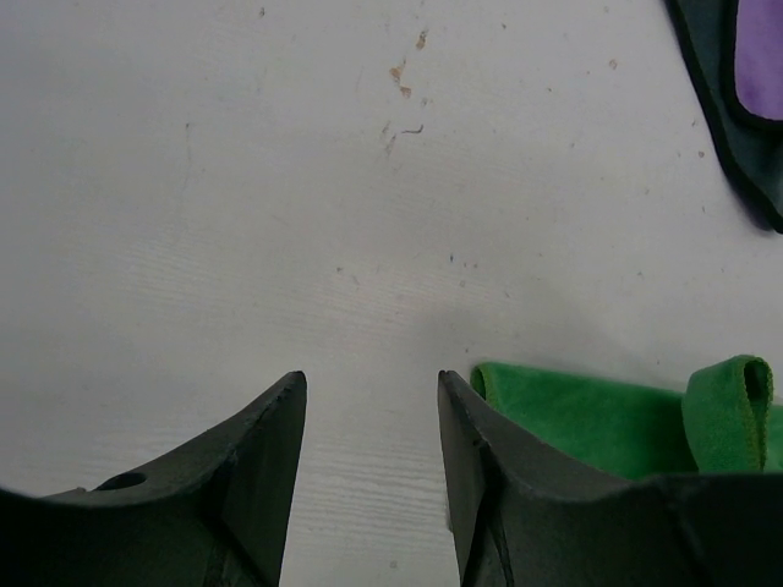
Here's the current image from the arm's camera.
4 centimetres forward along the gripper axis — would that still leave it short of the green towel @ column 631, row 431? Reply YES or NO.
YES
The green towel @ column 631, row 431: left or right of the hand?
I'd say right.
